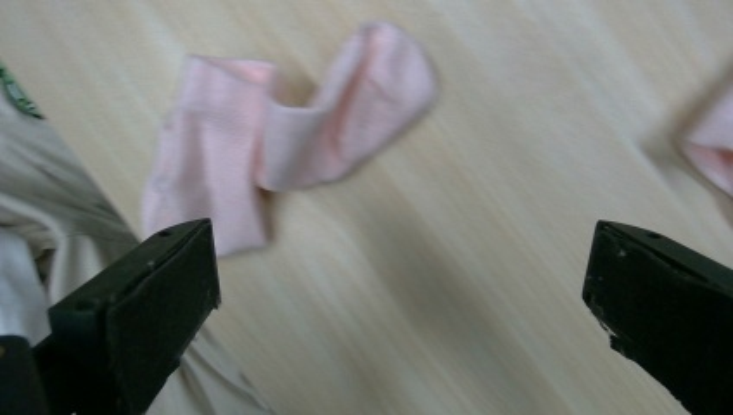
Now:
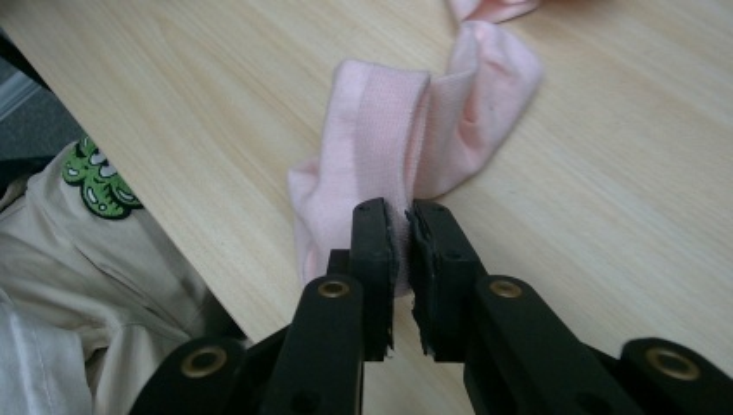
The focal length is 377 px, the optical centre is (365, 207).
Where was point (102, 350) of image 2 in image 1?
[51, 251]
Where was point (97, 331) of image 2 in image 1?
[44, 233]
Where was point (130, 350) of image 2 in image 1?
[77, 256]
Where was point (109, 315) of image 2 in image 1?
[53, 224]
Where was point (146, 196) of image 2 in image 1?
[63, 132]
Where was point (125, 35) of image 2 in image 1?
out of view
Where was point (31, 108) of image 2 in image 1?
out of view
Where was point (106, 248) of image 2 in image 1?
[42, 149]
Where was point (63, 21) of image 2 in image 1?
out of view
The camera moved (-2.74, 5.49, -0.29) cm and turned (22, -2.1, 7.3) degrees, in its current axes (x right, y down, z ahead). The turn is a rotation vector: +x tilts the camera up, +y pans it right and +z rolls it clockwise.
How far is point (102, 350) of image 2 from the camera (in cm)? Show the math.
In image 1: (51, 251)
Lens distortion: small
Without the rotation = (51, 251) rotated by (-22, 2.1, -7.3) degrees = (47, 455)
Parallax in y = 455 - 350 = 105 px
Pixels from centre = 455 - 207 = 248 px
Depth = (focal length × move down - pixels from centre × move ahead) / parallax = (377 × 5.49 - 248 × (-0.29)) / 105 = (2069.73 - (-71.92)) / 105 = 2141.65 / 105 = 20.4 cm
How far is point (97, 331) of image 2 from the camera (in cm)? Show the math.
In image 1: (44, 233)
Lens distortion: small
Without the rotation = (44, 233) rotated by (-22, 2.1, -7.3) degrees = (44, 433)
Parallax in y = 433 - 331 = 102 px
Pixels from centre = 433 - 207 = 226 px
Depth = (focal length × move down - pixels from centre × move ahead) / parallax = (377 × 5.49 - 226 × (-0.29)) / 102 = (2069.73 - (-65.54)) / 102 = 2135.27 / 102 = 20.9 cm
